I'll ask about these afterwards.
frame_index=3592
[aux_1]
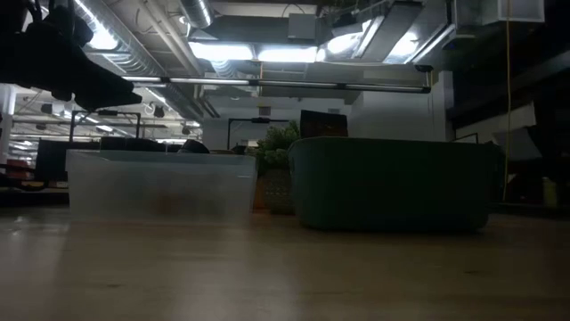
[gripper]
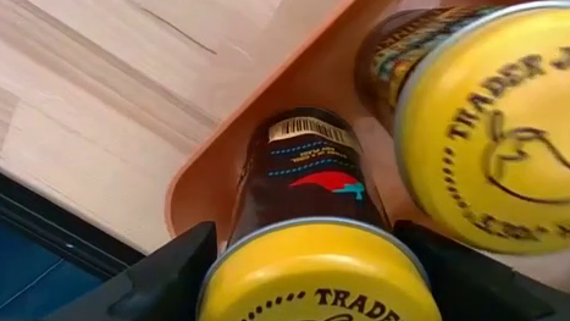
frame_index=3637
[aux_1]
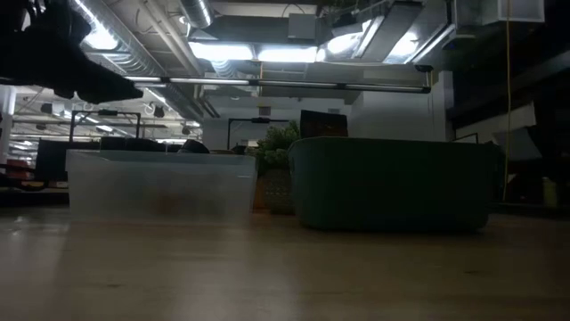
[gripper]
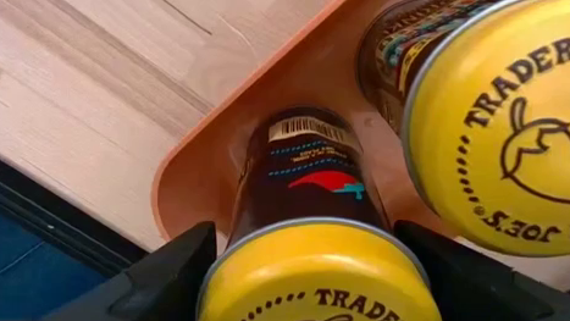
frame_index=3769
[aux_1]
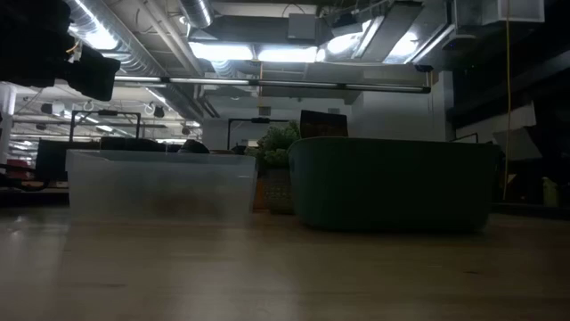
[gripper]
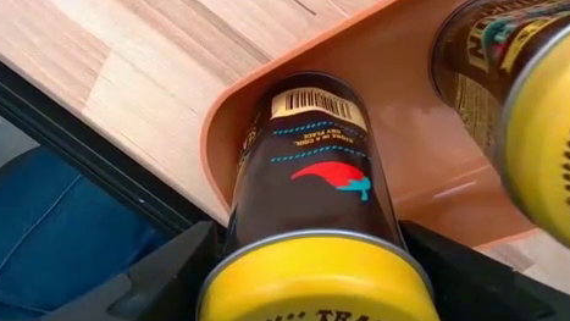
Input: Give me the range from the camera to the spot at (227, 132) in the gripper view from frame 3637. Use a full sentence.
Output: The spot at (227, 132) in the gripper view from frame 3637 sits 180 mm from the camera.
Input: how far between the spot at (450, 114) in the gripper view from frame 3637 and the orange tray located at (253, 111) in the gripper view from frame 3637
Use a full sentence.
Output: The estimated distance from the orange tray located at (253, 111) in the gripper view from frame 3637 to the spot at (450, 114) in the gripper view from frame 3637 is 114 mm.
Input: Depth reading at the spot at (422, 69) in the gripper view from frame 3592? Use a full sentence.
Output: The distance between the lens and the spot at (422, 69) in the gripper view from frame 3592 is 85 mm.
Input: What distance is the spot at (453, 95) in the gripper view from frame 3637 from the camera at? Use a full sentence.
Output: The spot at (453, 95) in the gripper view from frame 3637 sits 75 mm from the camera.
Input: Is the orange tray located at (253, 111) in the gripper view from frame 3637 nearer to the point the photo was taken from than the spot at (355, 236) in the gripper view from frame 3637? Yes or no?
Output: No
